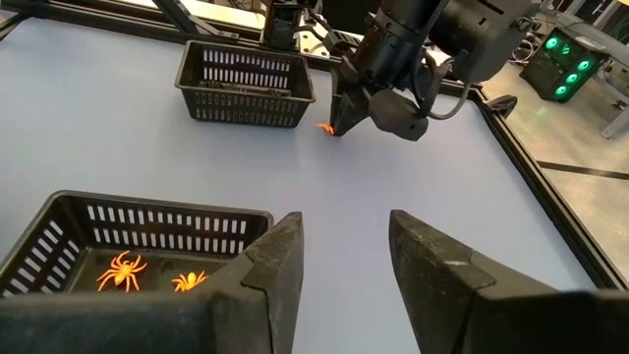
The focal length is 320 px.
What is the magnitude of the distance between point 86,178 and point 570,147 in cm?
305.9

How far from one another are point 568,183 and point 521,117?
744 millimetres

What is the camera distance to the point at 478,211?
1.256 ft

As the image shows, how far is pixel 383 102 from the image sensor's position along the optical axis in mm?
318

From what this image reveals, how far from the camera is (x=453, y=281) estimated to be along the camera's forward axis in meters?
0.066

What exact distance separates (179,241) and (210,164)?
0.108m

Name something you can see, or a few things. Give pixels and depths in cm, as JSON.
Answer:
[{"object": "orange spider", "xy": [324, 126], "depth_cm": 43.0}]

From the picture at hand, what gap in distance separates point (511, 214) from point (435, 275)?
38.7 cm

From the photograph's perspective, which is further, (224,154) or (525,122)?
(525,122)

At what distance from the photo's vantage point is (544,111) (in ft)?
9.121

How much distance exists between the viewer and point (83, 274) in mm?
234

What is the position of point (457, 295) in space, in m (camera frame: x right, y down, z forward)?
(0.030, 0.025, 0.065)

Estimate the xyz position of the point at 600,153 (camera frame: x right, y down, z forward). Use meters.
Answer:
(2.230, -0.165, 2.455)

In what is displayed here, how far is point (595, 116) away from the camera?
2.952 m

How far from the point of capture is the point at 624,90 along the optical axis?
3.164 m

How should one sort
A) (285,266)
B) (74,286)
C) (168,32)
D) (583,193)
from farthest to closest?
(583,193) → (168,32) → (74,286) → (285,266)

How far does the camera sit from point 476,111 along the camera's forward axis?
56.2cm

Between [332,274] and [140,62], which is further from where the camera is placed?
[140,62]
